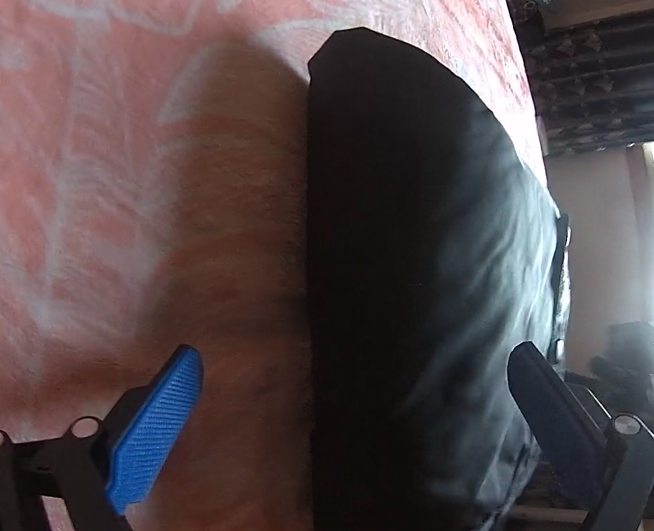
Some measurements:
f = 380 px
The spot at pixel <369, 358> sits 0.136 metres from the camera.
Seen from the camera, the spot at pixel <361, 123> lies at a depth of 0.144 metres.
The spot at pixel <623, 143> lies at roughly 1.738 metres from the camera.
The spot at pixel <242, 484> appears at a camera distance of 0.137 metres.
